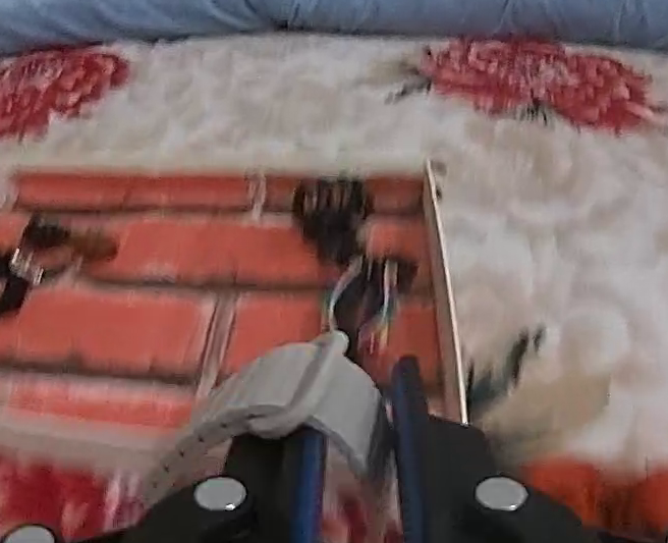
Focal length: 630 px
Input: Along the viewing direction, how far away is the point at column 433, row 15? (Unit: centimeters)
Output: 70.2 centimeters or so.
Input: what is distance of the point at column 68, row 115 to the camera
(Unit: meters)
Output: About 0.591 meters from the camera.
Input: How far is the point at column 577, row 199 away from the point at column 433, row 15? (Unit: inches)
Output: About 15.1 inches apart.
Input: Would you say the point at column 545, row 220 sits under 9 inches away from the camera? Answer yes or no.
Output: no
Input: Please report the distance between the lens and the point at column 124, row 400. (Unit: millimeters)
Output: 298 millimeters.
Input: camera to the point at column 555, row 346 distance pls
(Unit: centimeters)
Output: Approximately 32.2 centimeters.
